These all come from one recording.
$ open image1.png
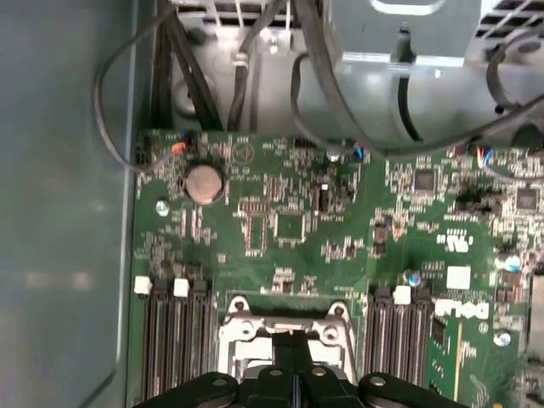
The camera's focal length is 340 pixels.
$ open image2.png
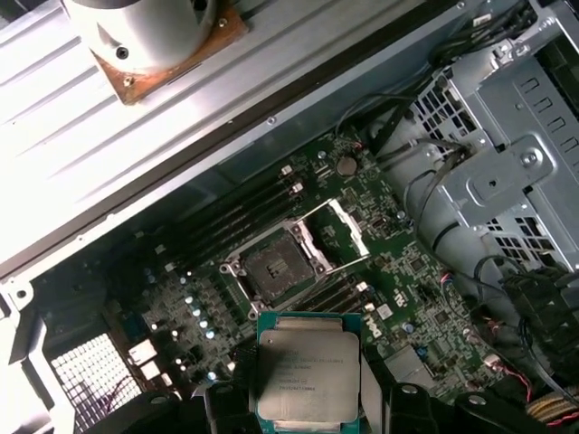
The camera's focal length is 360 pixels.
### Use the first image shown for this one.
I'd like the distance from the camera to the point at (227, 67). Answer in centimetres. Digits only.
20.7

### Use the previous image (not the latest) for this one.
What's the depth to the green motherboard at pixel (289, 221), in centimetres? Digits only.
19.0

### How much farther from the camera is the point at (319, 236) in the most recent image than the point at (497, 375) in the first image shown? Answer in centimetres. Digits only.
17.8

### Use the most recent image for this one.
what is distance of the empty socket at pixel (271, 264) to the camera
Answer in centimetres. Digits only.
36.4

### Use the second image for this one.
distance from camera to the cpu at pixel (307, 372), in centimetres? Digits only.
15.1

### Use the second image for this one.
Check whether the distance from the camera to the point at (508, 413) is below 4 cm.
nope

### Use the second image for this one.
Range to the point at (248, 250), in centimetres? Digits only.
36.5

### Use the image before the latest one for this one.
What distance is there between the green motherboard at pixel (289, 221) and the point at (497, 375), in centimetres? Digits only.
14.6

